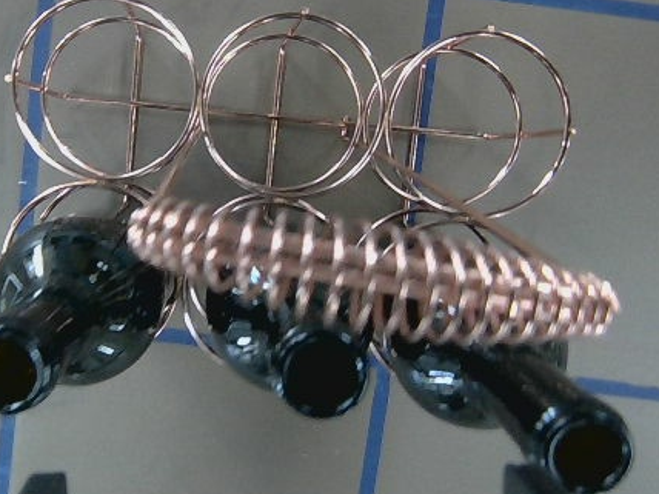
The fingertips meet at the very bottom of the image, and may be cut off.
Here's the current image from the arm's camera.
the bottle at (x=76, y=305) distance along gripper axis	3 inches
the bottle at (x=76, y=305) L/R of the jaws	Left
